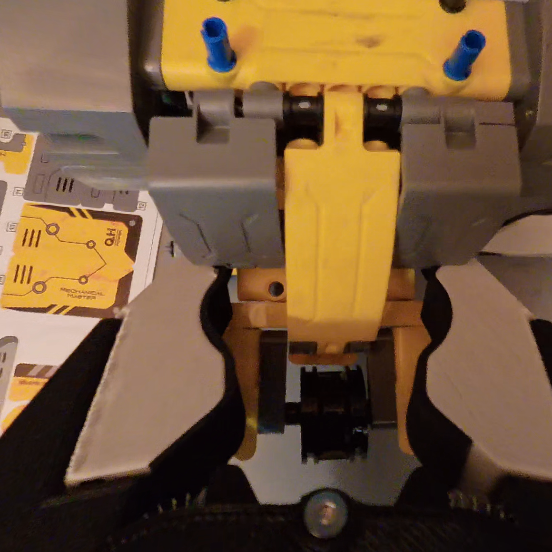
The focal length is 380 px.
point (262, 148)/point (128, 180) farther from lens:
Point (128, 180)
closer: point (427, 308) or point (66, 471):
Point (66, 471)
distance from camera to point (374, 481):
176 millimetres
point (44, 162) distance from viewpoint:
207 millimetres
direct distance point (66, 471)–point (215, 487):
24 millimetres
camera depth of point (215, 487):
61 millimetres
